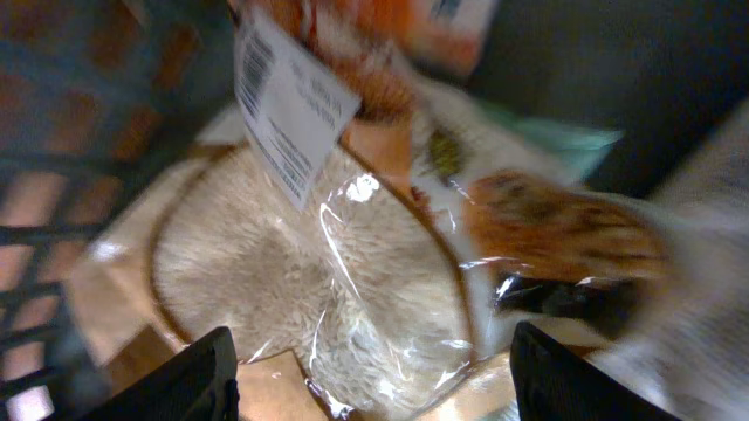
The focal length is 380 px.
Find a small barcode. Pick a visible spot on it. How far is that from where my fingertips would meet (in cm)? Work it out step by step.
Where the fingertips would meet: pixel (372, 345), depth ≈ 9.5 cm
Small barcode: pixel (259, 53), depth ≈ 11.5 cm
Forward = object depth - fingertip depth = 11.5 - 9.5 = 2.0 cm
Right of the fingertips ≈ -3.5 cm
Down from the fingertips ≈ -8.2 cm
Distance = √(forward² + right² + down²) = √(2.0² + (-3.5)² + (-8.2)²) = 9.1 cm
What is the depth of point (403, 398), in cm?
11.6
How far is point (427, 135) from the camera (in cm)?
8.9
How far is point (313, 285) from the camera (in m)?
0.137
